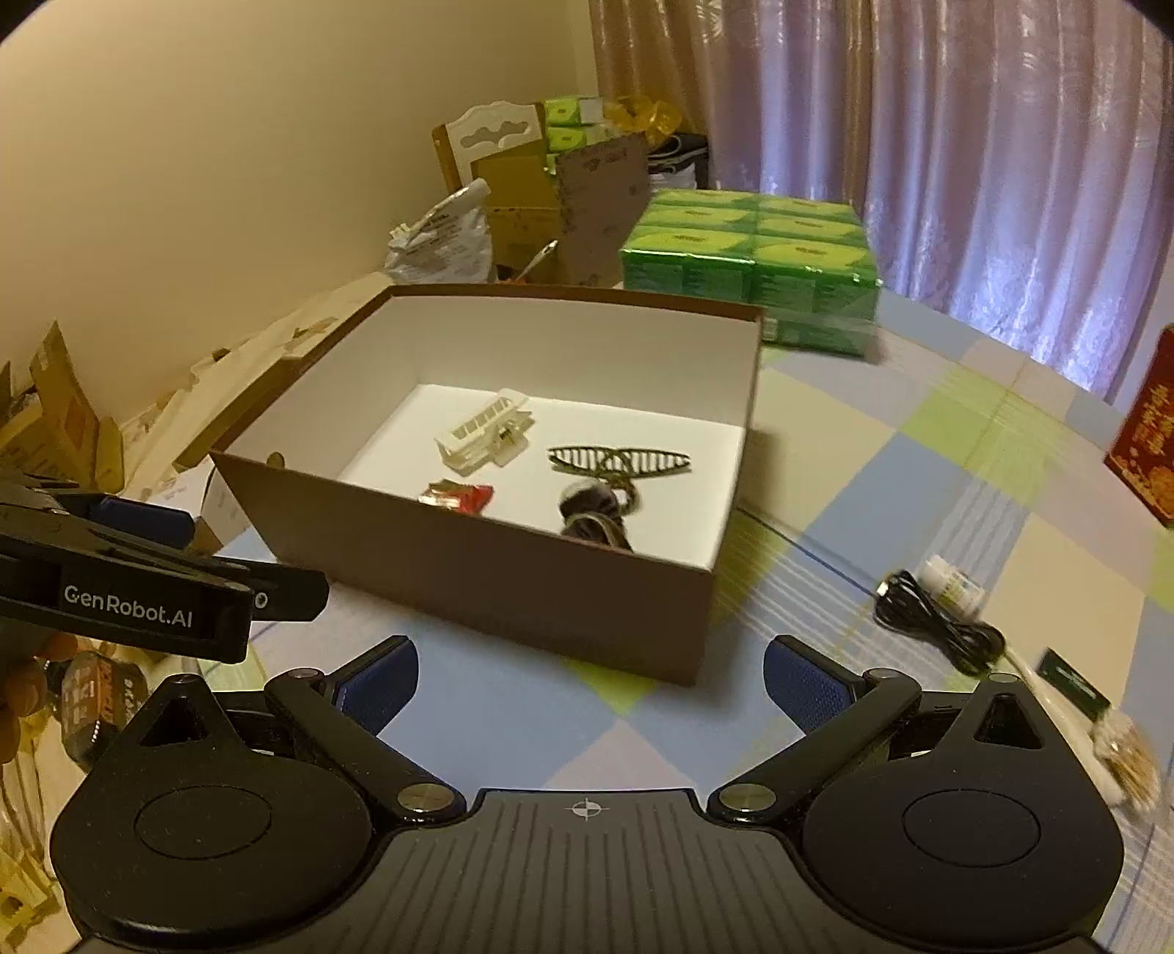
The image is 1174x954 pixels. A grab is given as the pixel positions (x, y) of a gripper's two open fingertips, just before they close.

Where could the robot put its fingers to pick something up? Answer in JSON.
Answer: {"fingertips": [[424, 451], [491, 473]]}

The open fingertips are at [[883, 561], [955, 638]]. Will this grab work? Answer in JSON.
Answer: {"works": false, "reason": "finger_hits_object"}

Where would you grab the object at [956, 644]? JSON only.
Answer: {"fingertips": [[896, 567], [997, 624]]}

